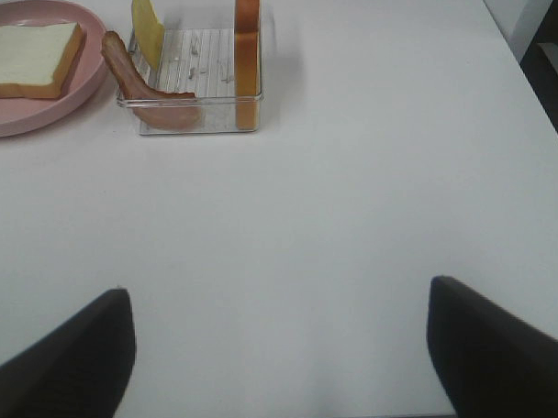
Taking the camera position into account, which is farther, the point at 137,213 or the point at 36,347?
the point at 137,213

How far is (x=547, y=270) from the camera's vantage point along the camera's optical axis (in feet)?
1.223

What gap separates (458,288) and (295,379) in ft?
0.783

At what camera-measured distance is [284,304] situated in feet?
1.165

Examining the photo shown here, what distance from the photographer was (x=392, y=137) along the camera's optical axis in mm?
452

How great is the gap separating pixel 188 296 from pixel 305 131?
200mm

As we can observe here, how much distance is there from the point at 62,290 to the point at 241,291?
0.140 metres

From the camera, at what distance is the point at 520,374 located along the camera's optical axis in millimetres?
82

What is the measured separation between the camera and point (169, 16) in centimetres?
56.2

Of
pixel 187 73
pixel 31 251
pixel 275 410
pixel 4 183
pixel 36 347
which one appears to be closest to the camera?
pixel 36 347

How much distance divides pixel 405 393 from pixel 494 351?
0.254 meters

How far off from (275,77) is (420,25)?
19.8 centimetres

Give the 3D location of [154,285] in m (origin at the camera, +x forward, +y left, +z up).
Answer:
(0.364, 0.098, -0.060)

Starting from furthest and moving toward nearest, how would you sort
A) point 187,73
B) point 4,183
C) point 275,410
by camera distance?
point 187,73
point 4,183
point 275,410

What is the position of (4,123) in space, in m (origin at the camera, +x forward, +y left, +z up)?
(0.425, 0.255, 0.080)

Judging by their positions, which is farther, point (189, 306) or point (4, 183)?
point (4, 183)

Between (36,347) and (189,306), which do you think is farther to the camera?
(189,306)

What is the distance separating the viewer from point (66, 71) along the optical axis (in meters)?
0.479

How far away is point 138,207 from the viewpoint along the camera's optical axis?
405 millimetres

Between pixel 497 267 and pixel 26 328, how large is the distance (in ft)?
1.201

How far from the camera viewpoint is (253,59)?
38.3cm

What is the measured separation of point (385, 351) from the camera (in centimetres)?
33.6

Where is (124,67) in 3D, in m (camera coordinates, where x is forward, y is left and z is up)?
(0.417, 0.141, 0.130)
